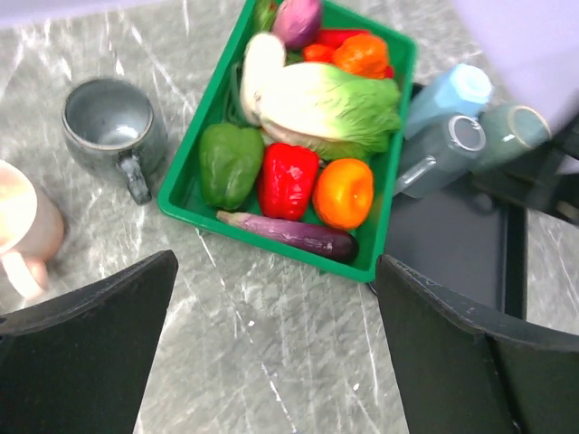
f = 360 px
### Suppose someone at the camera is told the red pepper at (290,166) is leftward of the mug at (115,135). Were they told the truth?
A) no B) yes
A)

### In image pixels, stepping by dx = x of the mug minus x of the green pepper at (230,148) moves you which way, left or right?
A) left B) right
A)

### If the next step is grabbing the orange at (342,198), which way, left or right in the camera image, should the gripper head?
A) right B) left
A)

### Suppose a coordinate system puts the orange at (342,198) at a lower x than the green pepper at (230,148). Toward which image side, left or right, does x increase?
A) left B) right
A)

